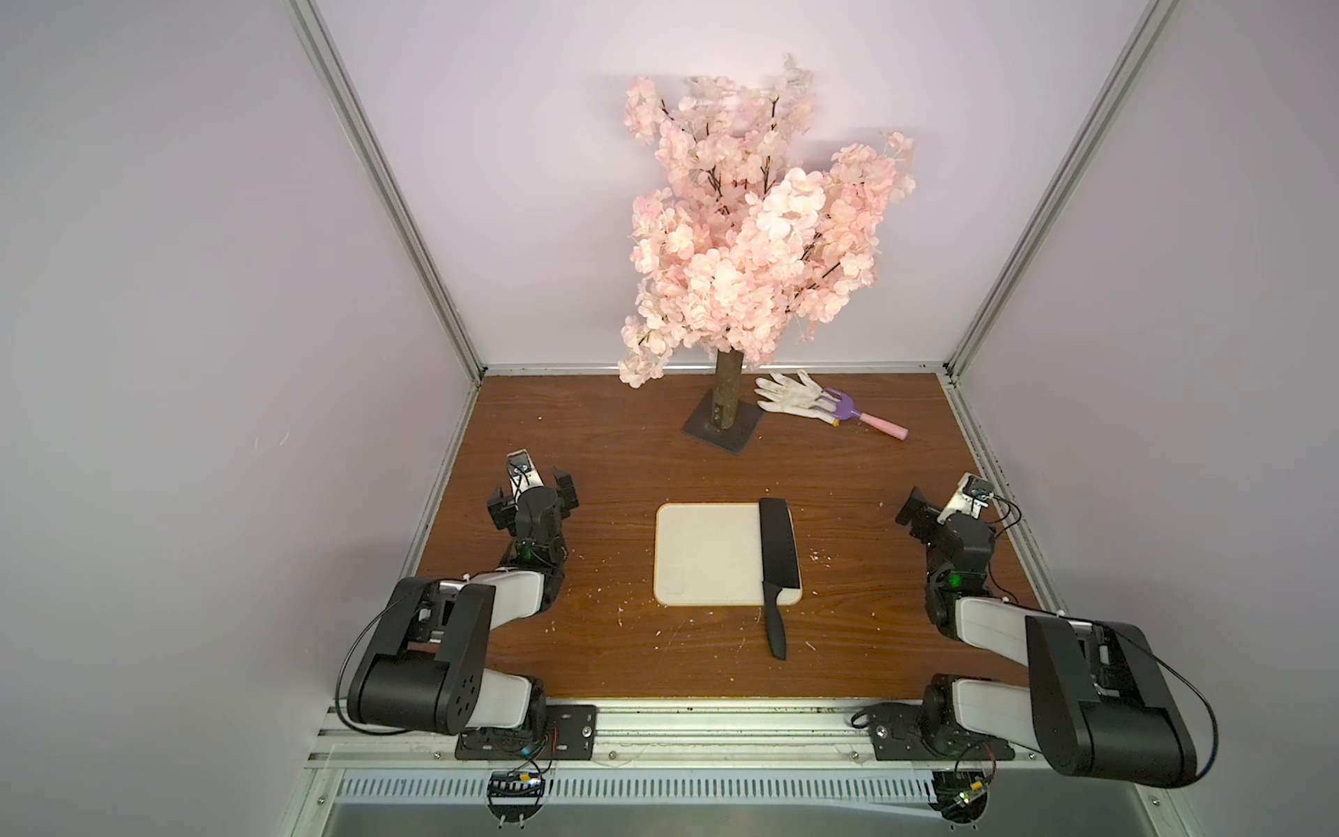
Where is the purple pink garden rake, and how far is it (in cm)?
(846, 409), 113.6 cm
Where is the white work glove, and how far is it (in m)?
(777, 391), 1.187 m
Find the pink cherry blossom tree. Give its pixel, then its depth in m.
(738, 245), 0.617 m
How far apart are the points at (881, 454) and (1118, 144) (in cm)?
65.2
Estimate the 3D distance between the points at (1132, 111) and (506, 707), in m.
1.239
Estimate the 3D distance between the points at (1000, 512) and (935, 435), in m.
0.199
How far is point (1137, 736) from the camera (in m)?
0.411
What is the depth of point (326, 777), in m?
0.724
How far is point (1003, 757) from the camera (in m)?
0.723
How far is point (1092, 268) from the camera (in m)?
1.012
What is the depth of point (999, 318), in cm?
110.3
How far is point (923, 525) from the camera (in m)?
0.822
